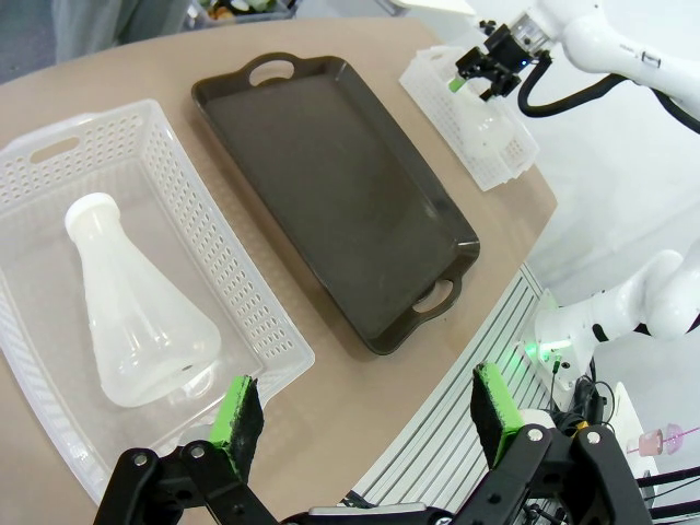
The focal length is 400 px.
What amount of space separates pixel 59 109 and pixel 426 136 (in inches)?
22.27

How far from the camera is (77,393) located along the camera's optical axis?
0.882ft

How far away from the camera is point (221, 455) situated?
91mm

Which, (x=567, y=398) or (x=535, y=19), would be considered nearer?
(x=535, y=19)

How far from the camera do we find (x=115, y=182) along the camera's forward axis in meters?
0.347

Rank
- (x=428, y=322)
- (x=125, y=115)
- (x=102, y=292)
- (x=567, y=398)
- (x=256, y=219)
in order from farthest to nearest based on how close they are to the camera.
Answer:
(x=567, y=398), (x=428, y=322), (x=256, y=219), (x=125, y=115), (x=102, y=292)

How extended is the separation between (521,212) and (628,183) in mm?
801

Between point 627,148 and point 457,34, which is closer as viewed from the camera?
point 627,148

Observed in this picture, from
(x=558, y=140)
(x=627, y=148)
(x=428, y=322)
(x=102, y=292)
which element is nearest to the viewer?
(x=102, y=292)

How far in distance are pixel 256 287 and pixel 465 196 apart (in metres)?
0.460

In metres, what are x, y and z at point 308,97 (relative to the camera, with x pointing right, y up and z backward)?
(-0.056, 0.244, -0.534)

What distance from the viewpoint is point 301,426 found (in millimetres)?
371

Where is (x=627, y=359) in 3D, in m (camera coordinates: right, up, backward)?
(1.185, -0.388, -1.360)

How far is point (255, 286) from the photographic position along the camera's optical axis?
322mm

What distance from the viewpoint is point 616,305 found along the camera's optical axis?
2.293 ft

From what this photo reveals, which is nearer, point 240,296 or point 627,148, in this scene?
point 240,296

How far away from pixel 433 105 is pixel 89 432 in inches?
27.27

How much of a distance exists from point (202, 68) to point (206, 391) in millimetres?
399

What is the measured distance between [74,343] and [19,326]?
2.23 inches

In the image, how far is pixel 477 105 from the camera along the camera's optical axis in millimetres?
669

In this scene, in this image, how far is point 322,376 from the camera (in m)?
0.403

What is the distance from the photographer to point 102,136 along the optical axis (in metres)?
0.302

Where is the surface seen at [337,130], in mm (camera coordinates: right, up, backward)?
(-15, 194, -539)
